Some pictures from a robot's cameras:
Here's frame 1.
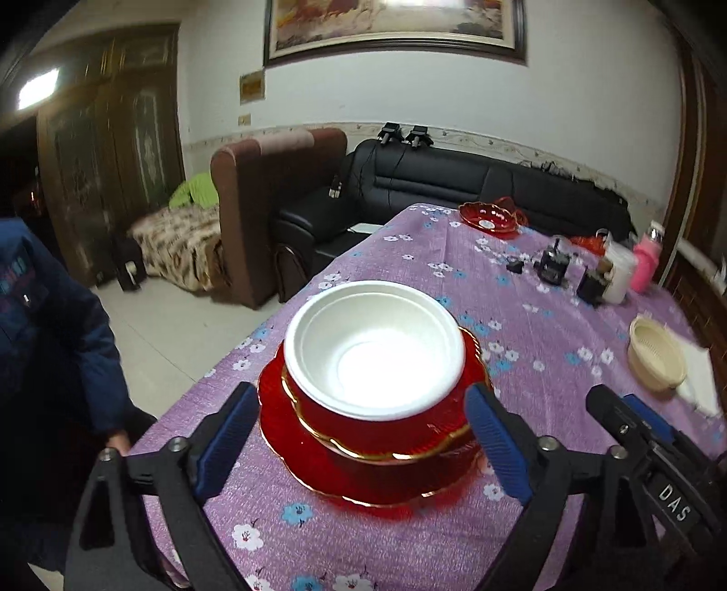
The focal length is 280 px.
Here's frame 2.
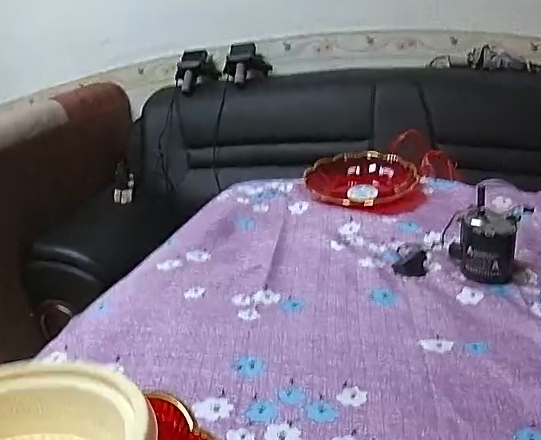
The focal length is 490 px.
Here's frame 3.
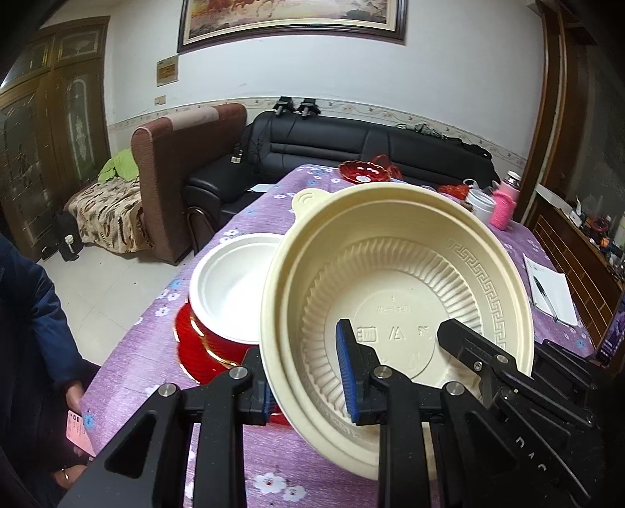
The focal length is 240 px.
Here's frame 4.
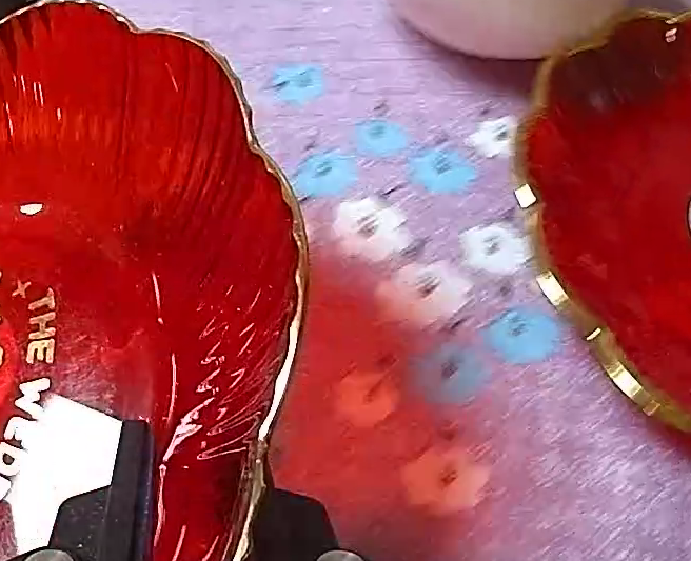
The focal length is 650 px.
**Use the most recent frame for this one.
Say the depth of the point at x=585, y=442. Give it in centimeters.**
approx. 16.6 cm

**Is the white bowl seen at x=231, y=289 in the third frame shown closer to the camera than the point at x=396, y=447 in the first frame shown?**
no

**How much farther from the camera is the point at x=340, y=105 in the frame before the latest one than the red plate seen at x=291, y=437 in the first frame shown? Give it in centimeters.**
129.4 cm

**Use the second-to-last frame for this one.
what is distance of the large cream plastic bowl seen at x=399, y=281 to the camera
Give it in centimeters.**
approx. 14.5 cm

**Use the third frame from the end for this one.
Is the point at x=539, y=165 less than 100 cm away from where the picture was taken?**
no

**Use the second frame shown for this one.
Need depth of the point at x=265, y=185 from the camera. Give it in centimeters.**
approx. 75.6 cm

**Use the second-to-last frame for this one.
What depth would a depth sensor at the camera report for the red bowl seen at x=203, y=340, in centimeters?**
approx. 19.1 cm

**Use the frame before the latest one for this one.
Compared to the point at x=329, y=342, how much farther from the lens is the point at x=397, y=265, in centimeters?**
approx. 2.4 cm

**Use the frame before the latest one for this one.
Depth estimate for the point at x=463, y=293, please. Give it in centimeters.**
approx. 13.6 cm

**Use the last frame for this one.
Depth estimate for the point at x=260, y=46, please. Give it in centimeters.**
approx. 26.9 cm

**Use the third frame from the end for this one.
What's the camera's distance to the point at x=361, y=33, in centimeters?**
approx. 165.1 cm

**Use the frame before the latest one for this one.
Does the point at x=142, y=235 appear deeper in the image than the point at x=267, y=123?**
no

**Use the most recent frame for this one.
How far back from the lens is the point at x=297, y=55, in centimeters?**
approx. 26.2 cm

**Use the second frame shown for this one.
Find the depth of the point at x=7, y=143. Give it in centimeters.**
approx. 128.8 cm

